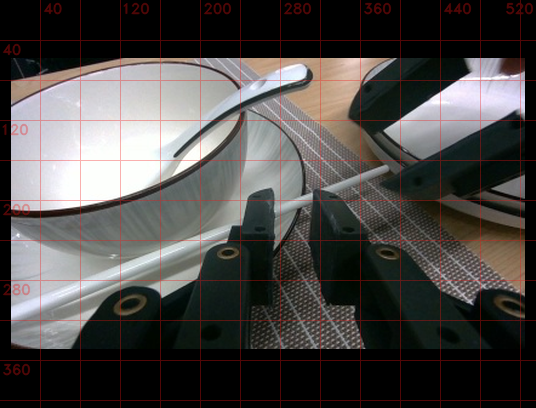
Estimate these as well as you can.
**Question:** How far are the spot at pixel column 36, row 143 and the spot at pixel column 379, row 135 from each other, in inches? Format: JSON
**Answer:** {"answer_in": 7}

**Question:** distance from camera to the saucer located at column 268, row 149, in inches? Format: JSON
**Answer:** {"answer_in": 7}

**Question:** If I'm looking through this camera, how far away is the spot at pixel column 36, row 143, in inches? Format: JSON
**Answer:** {"answer_in": 5}

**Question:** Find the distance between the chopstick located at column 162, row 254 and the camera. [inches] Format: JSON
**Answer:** {"answer_in": 4}

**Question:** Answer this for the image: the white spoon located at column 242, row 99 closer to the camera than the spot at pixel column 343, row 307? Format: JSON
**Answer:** {"answer": true}

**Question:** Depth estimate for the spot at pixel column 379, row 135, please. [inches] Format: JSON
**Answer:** {"answer_in": 6}

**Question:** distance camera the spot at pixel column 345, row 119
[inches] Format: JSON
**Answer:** {"answer_in": 9}

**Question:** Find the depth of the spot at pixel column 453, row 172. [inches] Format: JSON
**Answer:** {"answer_in": 3}

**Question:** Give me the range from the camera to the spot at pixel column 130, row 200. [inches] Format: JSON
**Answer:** {"answer_in": 3}

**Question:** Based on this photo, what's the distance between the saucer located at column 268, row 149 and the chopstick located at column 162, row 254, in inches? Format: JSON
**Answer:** {"answer_in": 4}

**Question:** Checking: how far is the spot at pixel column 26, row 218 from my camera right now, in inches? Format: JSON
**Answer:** {"answer_in": 3}

